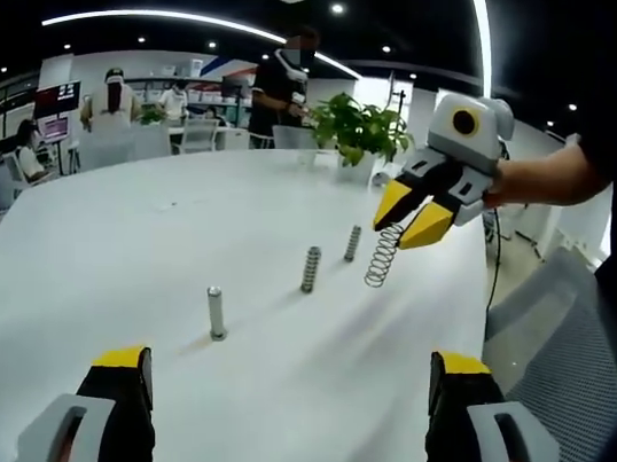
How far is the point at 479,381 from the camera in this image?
63 millimetres

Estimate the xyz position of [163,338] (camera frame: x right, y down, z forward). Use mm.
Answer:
(-133, 99, 178)

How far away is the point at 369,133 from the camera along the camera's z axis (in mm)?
784

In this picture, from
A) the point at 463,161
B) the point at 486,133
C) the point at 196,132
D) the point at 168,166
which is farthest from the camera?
the point at 196,132

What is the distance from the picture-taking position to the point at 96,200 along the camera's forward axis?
426 millimetres

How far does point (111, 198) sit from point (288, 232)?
0.45 m

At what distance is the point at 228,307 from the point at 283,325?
0.06 m

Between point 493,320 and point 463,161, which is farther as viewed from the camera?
point 493,320

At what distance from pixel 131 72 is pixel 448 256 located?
5402 mm

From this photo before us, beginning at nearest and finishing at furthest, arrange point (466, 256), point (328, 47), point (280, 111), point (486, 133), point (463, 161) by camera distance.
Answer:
point (486, 133) < point (463, 161) < point (466, 256) < point (280, 111) < point (328, 47)

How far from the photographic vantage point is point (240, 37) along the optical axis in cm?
373.8

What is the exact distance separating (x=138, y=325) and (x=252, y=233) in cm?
24.2

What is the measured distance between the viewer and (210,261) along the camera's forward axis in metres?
0.30

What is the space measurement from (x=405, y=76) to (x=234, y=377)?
231.24 inches

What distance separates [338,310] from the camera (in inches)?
10.33

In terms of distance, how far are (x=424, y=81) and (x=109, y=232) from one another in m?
5.74

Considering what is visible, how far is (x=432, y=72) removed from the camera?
143.74 inches

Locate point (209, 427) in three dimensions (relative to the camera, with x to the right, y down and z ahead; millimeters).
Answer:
(-69, 138, 119)

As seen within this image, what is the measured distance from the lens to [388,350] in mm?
216

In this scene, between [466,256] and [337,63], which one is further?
[337,63]

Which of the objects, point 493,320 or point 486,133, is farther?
point 493,320

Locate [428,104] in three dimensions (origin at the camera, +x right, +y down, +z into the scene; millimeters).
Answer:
(2585, -2715, 4241)

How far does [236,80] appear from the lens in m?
3.27
